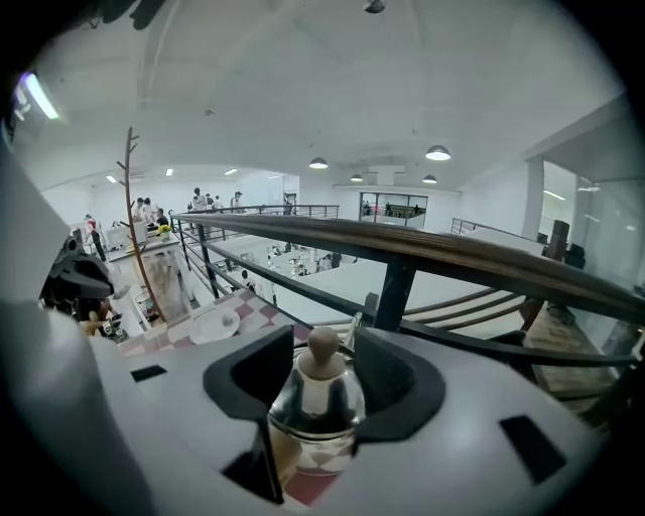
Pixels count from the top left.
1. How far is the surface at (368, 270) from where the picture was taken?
Approx. 197.7 cm
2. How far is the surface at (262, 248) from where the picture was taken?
Approx. 458.7 cm
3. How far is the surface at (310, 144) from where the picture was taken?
Approx. 419.1 cm
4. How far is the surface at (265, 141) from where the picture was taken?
Approx. 348.7 cm
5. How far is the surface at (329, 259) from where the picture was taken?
Approx. 680.6 cm
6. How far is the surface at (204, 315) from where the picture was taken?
Approx. 39.1 cm
